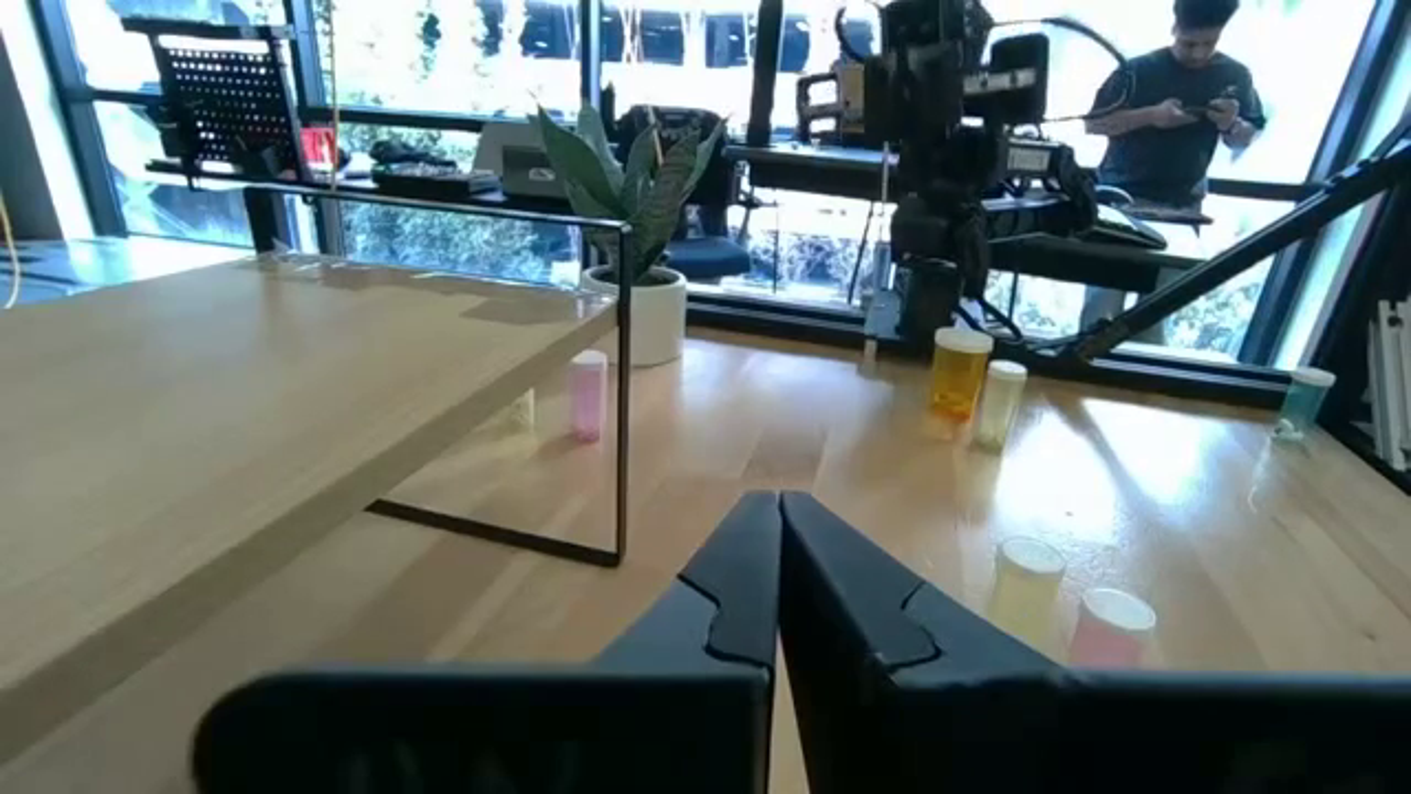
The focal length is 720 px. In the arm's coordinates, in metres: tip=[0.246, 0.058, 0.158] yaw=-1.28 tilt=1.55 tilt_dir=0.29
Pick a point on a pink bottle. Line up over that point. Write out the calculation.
Pink bottle: pixel (596, 384)
Spot straight below the gripper: below the image
Offset right in the image ~ -0.081 m
Offset up in the image ~ 0.377 m
Image right, in the arm's axes = (cos(yaw), sin(yaw)) = (cos(-1.28), sin(-1.28)) = (0.287, -0.958)
Image up, in the arm's axes = (-sin(yaw), cos(yaw)) = (0.958, 0.287)
Move = offset right * image right + offset up * image up = -0.081 * (0.287, -0.958) + 0.377 * (0.958, 0.287) = (0.338, 0.186) m
Goal = tip + move = (0.246, 0.058) + (0.338, 0.186) = (0.584, 0.244) m
Distance to move = sqrt(0.338**2 + 0.186**2) = 0.386 m
Lined up already (within 0.02 m)? 0.386 >= 0.02, so no
